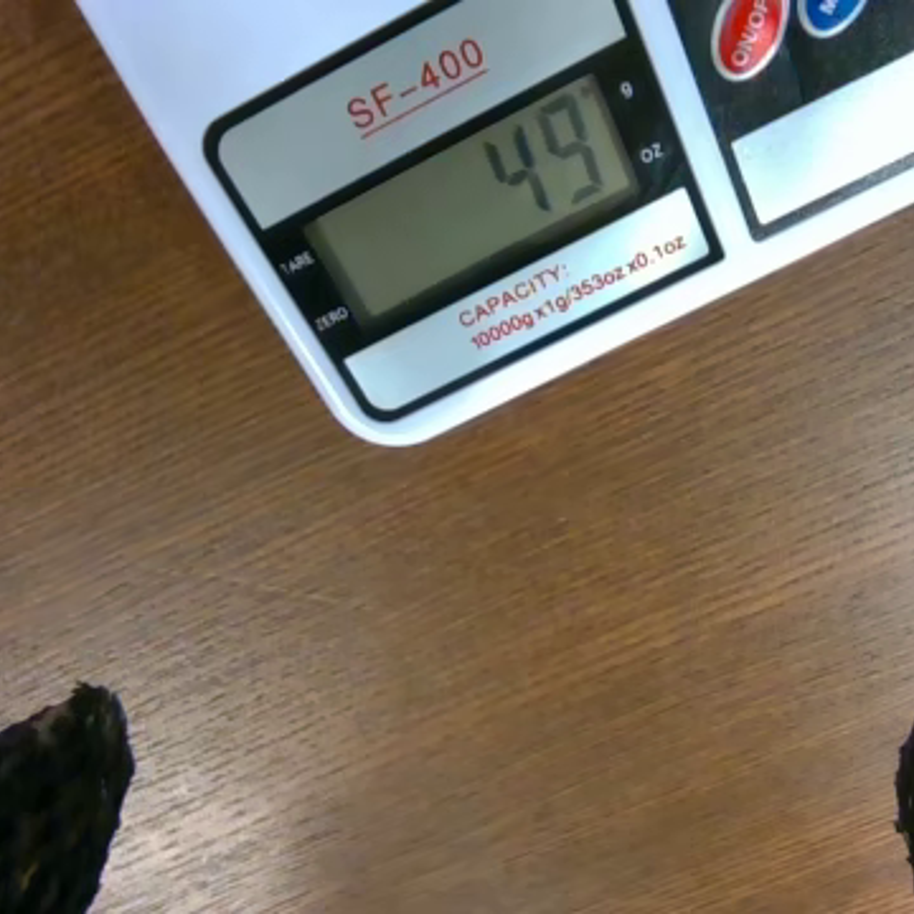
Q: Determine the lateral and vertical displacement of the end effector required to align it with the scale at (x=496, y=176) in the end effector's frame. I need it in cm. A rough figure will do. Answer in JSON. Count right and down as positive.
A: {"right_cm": -1, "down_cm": -5}
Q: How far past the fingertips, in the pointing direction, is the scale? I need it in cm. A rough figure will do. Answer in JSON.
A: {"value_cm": 7}
